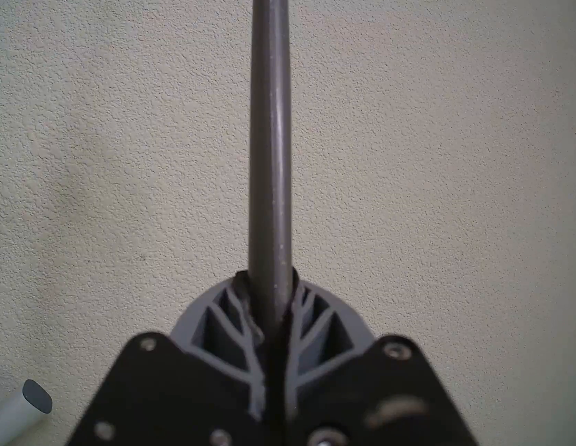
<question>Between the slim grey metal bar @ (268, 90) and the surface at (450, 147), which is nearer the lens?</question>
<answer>the slim grey metal bar @ (268, 90)</answer>
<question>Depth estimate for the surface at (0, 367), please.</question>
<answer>241 mm</answer>
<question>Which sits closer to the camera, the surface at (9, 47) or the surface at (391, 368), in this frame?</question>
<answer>the surface at (391, 368)</answer>
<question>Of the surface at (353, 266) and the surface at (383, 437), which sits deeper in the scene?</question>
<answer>the surface at (353, 266)</answer>
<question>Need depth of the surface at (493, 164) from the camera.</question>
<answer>424 mm</answer>
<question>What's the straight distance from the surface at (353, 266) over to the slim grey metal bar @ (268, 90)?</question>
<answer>278 mm</answer>
